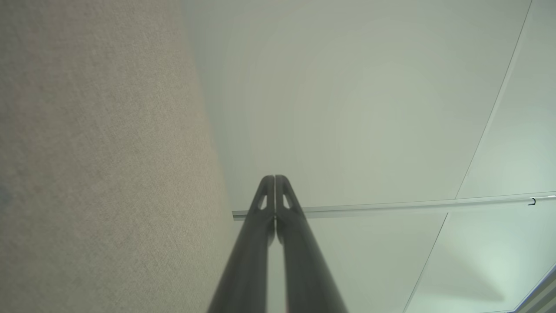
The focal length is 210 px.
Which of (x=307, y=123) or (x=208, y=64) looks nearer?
(x=208, y=64)

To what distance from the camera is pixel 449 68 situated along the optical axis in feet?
2.01

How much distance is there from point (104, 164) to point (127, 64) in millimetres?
96

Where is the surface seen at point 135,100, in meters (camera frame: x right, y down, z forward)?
(-0.133, -0.061, 0.195)

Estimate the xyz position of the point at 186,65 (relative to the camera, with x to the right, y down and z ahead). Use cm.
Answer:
(-14.0, -15.4, 32.2)

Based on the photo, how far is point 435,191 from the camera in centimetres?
86.6

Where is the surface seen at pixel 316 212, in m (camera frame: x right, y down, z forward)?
(0.167, 0.204, 0.936)

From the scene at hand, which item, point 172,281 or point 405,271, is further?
point 405,271

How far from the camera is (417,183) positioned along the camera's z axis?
2.773 feet

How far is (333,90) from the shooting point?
655 millimetres

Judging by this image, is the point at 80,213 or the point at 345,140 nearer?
the point at 80,213

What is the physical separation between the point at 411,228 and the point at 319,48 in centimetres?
89.7

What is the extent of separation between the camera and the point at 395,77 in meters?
0.63

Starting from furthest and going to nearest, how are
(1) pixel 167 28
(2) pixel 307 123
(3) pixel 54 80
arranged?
(2) pixel 307 123
(1) pixel 167 28
(3) pixel 54 80

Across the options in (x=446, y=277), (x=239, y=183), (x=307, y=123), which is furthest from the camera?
(x=446, y=277)

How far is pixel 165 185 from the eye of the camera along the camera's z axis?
0.766ft

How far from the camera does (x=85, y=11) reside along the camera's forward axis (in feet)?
0.48

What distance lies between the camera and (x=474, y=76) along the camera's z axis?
62.0cm

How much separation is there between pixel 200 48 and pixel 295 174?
0.51 metres

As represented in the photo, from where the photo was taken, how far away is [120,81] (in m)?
0.18

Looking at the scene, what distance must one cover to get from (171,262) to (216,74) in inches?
21.43

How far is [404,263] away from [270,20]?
1281 mm

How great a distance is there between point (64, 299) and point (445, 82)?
889mm
